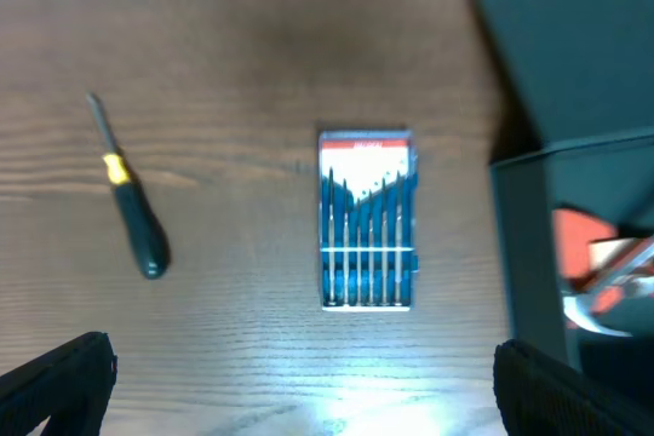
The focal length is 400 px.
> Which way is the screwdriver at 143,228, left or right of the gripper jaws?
From the hand's current position, the screwdriver at 143,228 is to the left.
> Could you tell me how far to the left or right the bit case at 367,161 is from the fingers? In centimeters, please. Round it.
Lining my fingers up with the bit case at 367,161 takes a sideways move of 5 cm to the right.
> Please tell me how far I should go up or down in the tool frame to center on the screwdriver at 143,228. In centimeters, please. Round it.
In the gripper's own frame, the vertical correction needed to align with the screwdriver at 143,228 is 6 cm down.
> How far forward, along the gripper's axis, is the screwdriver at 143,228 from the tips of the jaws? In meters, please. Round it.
To be level with the screwdriver at 143,228, the gripper must still advance 0.19 m.
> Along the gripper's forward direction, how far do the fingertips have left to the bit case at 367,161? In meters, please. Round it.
For the fingertips to be even with the bit case at 367,161, the arm must advance 0.22 m.
